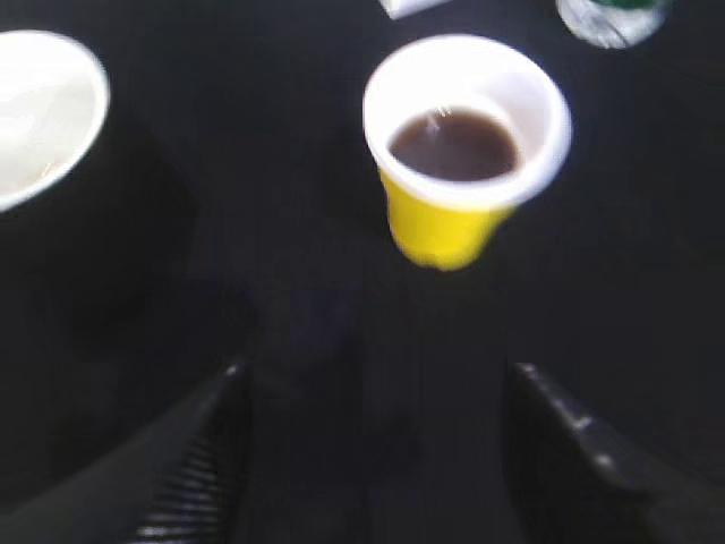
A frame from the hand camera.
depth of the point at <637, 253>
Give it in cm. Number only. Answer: 27
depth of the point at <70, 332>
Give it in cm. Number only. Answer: 26
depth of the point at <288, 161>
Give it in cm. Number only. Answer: 30
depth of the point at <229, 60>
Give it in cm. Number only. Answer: 33
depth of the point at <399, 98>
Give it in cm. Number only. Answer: 23
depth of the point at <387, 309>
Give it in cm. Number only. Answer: 26
